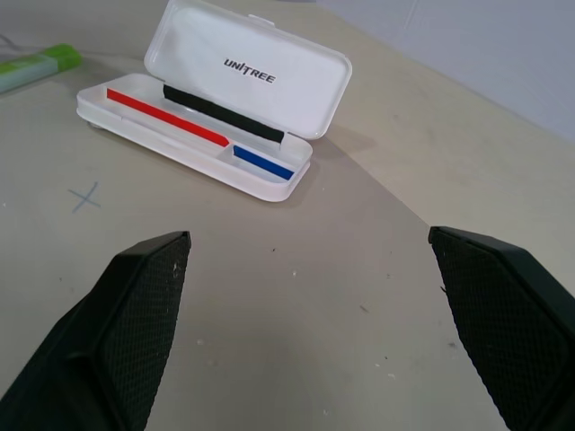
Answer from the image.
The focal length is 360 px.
quick q: the point at (x=558, y=131) farther from cam than the point at (x=237, y=28)? Answer in JSON.
Answer:
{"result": true}
How far off is the case located at (x=216, y=100) from whoever took this picture? In inches, please. Answer in JSON.
Answer:
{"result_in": 12.5}
What distance separates the point at (x=53, y=86) from the camera? In inches, please. Answer in JSON.
Answer:
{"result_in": 12.5}
Tell me the distance from the viewpoint to the point at (x=234, y=80). In inches, please. Answer in JSON.
Answer:
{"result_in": 12.5}
what is distance of the point at (x=85, y=131) to the camera
In inches, please. Answer in JSON.
Answer:
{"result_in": 11.0}
What's the camera's distance to the point at (x=233, y=39)? In inches, please. Answer in JSON.
Answer:
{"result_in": 12.3}
Depth to the point at (x=201, y=83), please. In inches, please. Answer in JSON.
Answer:
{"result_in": 12.4}
